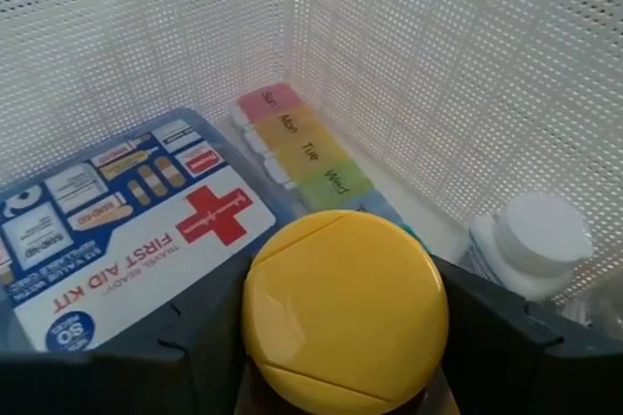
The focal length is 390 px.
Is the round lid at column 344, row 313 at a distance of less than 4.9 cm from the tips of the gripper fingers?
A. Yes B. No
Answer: A
